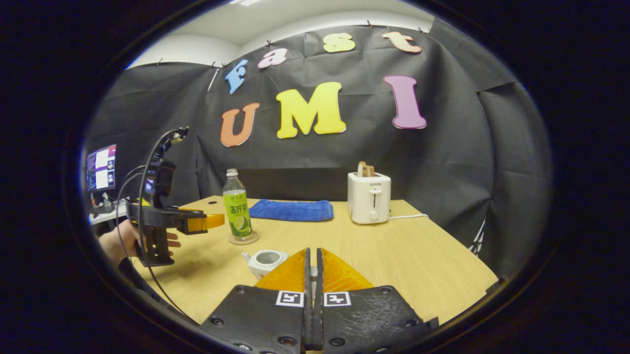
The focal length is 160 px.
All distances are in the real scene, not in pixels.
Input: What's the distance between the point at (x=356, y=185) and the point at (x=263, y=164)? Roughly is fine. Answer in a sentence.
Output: The straight-line distance between the point at (x=356, y=185) and the point at (x=263, y=164) is 56 cm.
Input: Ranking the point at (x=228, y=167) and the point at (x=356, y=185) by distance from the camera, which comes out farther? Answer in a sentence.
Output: Of the point at (x=228, y=167) and the point at (x=356, y=185), the more remote from the camera is the point at (x=228, y=167).
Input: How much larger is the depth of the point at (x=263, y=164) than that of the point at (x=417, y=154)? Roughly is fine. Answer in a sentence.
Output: Measured from the camera, the point at (x=263, y=164) sits behind the point at (x=417, y=154) by 24 cm.
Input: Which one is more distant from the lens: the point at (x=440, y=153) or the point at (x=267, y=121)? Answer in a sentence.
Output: Between the point at (x=440, y=153) and the point at (x=267, y=121), the object deeper in the scene is the point at (x=267, y=121).
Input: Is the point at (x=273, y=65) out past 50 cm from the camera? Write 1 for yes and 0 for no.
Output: 1
